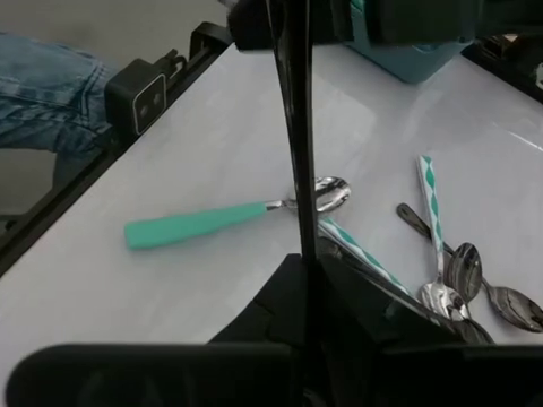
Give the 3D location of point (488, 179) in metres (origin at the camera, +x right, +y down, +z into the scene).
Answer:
(0.255, -0.029, 0.427)

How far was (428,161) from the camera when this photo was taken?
15.81 inches

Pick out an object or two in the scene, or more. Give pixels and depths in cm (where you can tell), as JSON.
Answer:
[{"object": "small shiny bowl", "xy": [333, 195], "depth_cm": 31.7}, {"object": "green-and-white striped handle", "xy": [430, 198], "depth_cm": 37.1}, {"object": "thin black spoon", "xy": [299, 135]}]

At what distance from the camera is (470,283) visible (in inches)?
12.83

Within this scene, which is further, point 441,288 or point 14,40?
point 14,40

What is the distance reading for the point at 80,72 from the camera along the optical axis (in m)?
0.590

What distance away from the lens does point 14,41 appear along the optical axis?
23.31 inches

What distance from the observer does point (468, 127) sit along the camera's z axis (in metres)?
0.465

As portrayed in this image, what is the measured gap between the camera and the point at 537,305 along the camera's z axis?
13.20 inches

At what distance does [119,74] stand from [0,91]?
0.416 m

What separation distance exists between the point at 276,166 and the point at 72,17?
5.162 feet

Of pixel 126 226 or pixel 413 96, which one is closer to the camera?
pixel 126 226

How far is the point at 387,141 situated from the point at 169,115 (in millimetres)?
233

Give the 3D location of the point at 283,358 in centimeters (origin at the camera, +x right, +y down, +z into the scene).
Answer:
(0.1, 1.5, 3.4)

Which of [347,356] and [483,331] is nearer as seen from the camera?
[347,356]

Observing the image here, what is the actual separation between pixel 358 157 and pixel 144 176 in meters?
0.211

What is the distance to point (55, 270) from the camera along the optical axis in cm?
23.9

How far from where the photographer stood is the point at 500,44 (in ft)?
1.835
